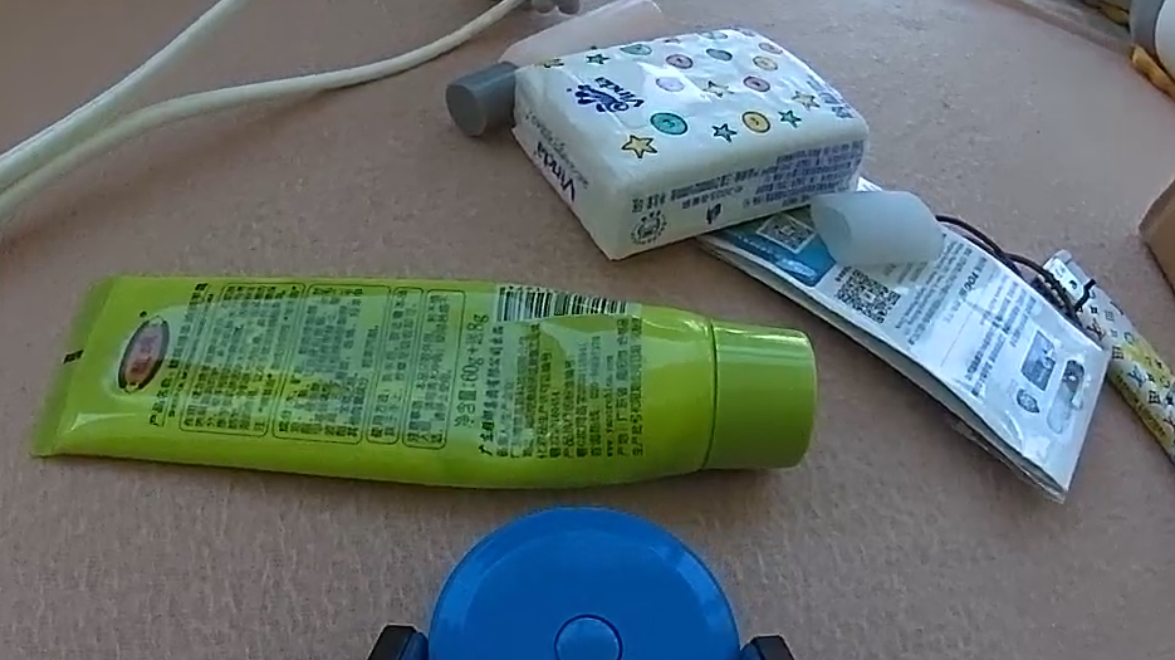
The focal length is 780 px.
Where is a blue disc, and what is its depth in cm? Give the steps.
Position in the image: (582, 644)
Edge pixels: (429, 658), (738, 658)
Apparent span = 738 - 429 = 309 px
Real span: about 4.8 cm
Distance from the camera = focal length * real span / apparent span = 780 * 4.8 / 309 = 12.1 cm
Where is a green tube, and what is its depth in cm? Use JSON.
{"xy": [331, 377], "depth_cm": 13.8}
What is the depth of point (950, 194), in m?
0.213
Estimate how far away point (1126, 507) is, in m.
0.167
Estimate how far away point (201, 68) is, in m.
0.192
